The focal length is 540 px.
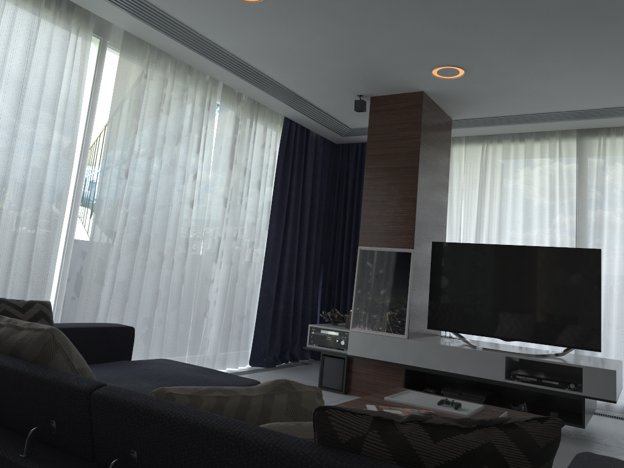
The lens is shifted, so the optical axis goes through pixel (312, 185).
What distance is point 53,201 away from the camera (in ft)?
11.7

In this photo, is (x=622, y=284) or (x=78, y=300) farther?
(x=622, y=284)

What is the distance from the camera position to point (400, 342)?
419cm

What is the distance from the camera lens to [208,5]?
11.4 feet

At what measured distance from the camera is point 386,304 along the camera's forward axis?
14.2ft

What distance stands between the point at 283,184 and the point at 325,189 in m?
0.83

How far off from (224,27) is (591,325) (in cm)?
327

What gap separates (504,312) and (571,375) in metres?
0.64

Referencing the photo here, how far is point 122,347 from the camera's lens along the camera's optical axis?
10.6 feet

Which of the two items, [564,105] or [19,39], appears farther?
[564,105]

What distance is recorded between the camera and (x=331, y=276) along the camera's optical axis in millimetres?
6312

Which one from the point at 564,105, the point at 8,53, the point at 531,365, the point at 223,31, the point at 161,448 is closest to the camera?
the point at 161,448

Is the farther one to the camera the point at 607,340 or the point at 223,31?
the point at 607,340

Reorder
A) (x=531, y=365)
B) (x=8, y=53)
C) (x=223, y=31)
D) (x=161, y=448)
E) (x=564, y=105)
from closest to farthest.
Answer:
(x=161, y=448) → (x=8, y=53) → (x=223, y=31) → (x=531, y=365) → (x=564, y=105)

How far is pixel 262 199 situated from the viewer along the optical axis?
5.41 meters

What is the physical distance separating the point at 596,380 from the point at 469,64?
2.30 m

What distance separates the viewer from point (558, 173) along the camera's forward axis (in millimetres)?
5312

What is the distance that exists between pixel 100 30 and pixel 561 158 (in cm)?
432

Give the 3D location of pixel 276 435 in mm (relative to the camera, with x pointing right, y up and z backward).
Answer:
(-61, -434, -937)

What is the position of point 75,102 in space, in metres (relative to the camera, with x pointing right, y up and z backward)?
(-1.63, 0.58, -3.72)

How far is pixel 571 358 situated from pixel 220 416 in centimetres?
364

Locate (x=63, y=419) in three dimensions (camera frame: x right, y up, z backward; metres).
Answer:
(-0.56, -0.53, -1.21)

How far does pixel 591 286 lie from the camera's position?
3762 millimetres
